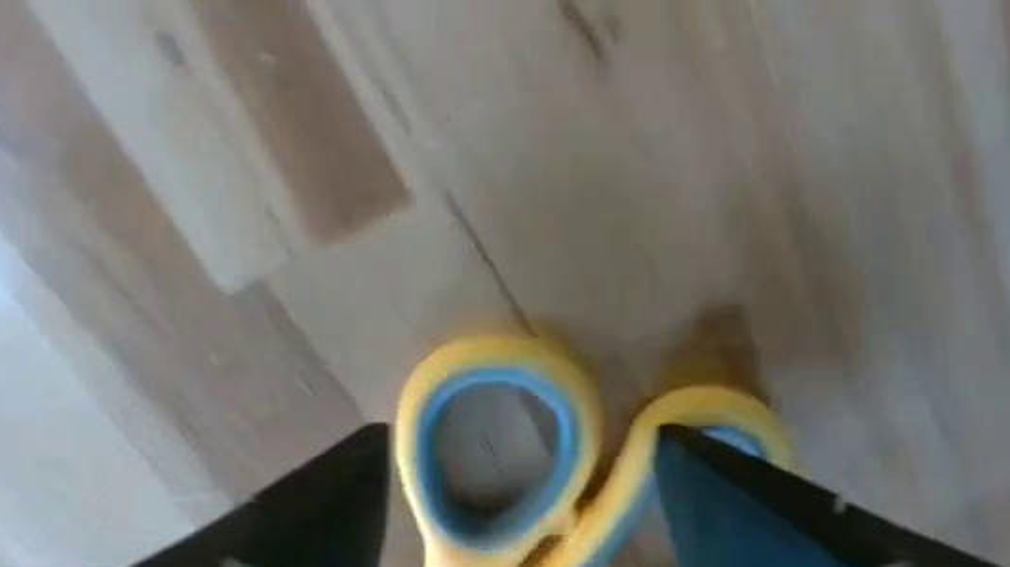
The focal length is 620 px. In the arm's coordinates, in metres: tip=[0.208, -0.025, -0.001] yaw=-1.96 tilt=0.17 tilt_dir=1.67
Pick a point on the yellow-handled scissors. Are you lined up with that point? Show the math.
Yellow-handled scissors: at (524, 474)
Going straight down, the gripper lands at: (542, 422)
Offset right in the picture: about -0.004 m
Offset up in the picture: about -0.012 m
Picture right, in the arm's axes = (cos(yaw), sin(yaw)) = (cos(-1.96), sin(-1.96)) = (-0.379, -0.925)
Picture up, in the arm's axes = (-sin(yaw), cos(yaw)) = (0.925, -0.379)
Move = offset right * picture right + offset up * picture up = -0.004 * (-0.379, -0.925) + (-0.012) * (0.925, -0.379) = (-0.010, 0.008) m
New position = tip + move = (0.208, -0.025) + (-0.010, 0.008) = (0.198, -0.017) m
Distance to move = sqrt((-0.010)^2 + 0.008^2) = 0.013 m
Lined up (within 0.02 m)? 0.013 < 0.02, so yes
